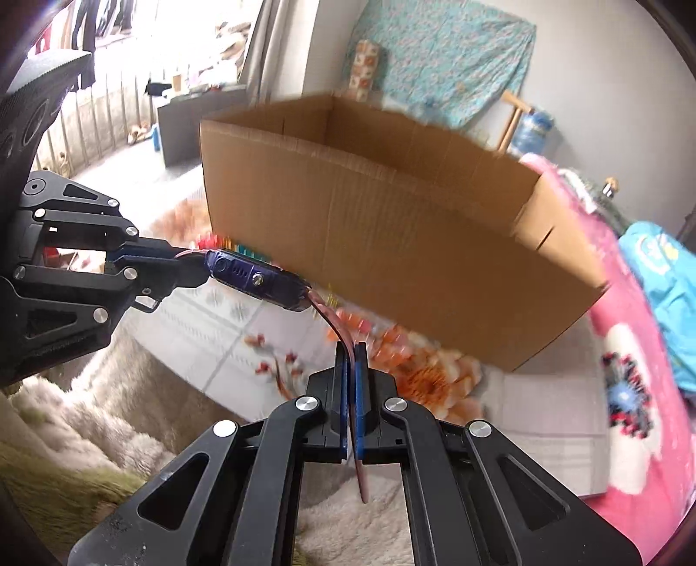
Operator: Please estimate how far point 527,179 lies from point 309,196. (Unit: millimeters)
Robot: Around 264 millimeters.
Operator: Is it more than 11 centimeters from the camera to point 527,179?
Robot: Yes.
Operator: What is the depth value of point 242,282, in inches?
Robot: Roughly 4.4 inches from the viewpoint.
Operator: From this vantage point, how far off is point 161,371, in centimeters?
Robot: 12.9 centimeters.
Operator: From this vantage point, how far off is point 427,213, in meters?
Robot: The depth is 0.099 meters.
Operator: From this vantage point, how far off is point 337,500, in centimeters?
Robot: Somewhere near 10.4 centimeters.
